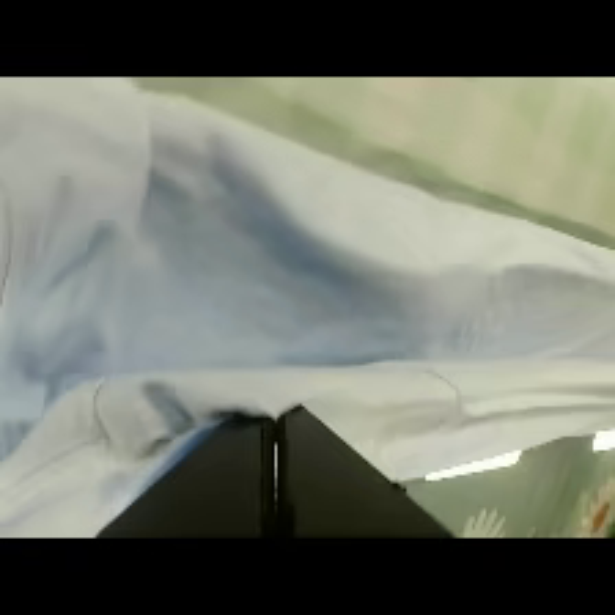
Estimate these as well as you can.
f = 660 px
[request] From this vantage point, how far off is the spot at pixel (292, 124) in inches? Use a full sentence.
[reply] The camera is separated from the spot at pixel (292, 124) by 10.5 in.
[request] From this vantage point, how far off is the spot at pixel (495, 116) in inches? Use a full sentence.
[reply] The camera is separated from the spot at pixel (495, 116) by 14.0 in.
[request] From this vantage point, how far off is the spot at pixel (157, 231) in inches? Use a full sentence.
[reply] The camera is separated from the spot at pixel (157, 231) by 9.5 in.
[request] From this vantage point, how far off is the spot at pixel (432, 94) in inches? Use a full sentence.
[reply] The camera is separated from the spot at pixel (432, 94) by 12.5 in.
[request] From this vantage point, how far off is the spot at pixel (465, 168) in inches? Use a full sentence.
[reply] The camera is separated from the spot at pixel (465, 168) by 13.9 in.
